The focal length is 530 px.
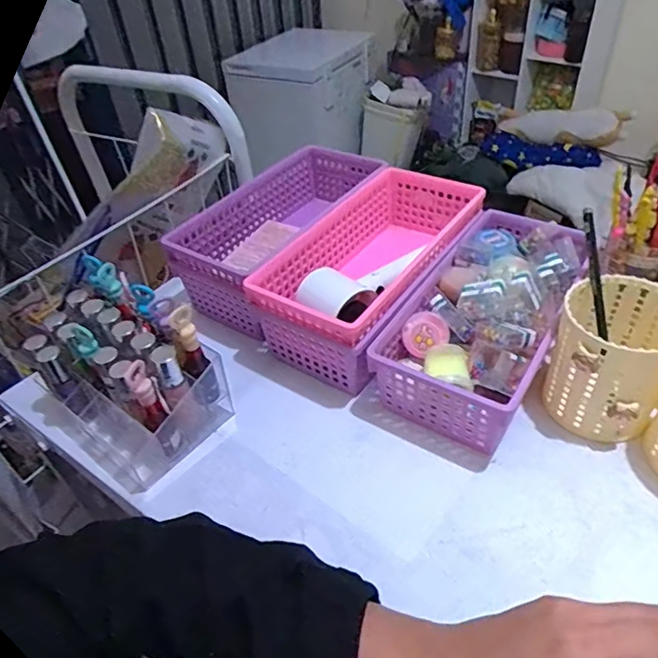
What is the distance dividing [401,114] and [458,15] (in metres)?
0.448

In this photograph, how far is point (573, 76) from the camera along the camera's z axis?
2.062 meters

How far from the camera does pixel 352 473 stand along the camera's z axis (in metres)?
0.418

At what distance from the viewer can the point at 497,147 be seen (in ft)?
6.664

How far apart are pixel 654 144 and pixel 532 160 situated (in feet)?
1.476

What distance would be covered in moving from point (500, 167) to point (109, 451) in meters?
1.933

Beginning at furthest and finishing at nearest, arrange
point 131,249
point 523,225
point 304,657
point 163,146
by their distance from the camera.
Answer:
point 131,249
point 163,146
point 523,225
point 304,657

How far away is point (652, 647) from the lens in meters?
0.232

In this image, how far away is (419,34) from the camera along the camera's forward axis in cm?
224.7

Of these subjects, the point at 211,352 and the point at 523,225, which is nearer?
the point at 211,352

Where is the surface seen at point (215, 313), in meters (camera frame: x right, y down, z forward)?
(-0.116, -0.016, 0.539)

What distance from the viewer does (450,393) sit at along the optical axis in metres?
0.394

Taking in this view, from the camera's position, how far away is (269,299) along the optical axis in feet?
1.454

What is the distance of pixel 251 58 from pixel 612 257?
192.8cm

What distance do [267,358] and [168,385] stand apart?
0.133 m

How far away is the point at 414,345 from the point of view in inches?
17.34

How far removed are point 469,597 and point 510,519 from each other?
0.063 m

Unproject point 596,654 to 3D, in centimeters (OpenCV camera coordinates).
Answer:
(11.8, 14.3, 23.3)

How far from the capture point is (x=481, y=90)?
2348 millimetres

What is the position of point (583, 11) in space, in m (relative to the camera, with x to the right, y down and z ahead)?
(0.910, -1.132, 1.892)

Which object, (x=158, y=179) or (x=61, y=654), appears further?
(x=158, y=179)

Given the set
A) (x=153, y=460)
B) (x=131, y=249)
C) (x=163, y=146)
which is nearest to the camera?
(x=153, y=460)
